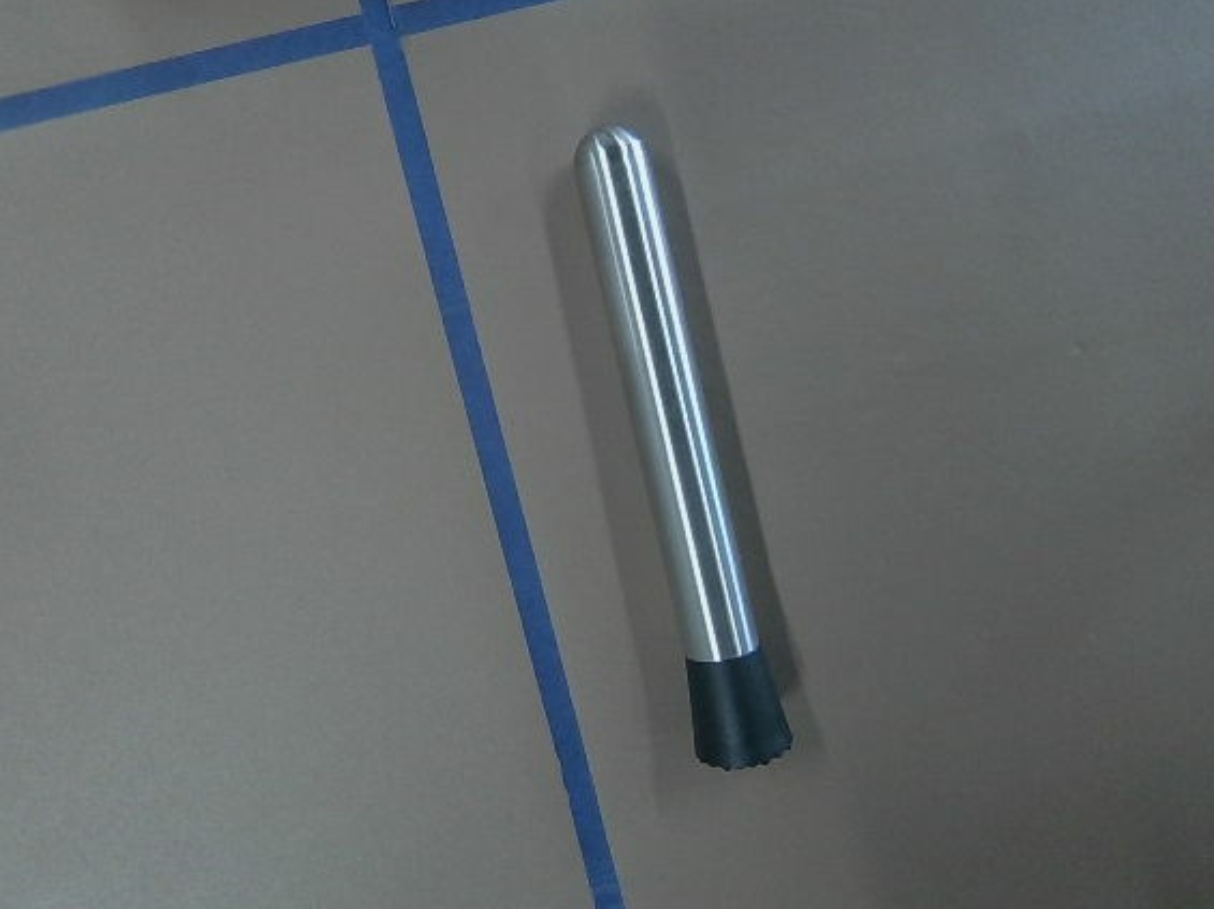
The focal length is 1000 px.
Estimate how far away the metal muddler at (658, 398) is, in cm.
31.8
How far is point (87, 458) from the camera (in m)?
0.322
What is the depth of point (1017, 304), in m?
0.343
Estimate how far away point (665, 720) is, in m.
0.344
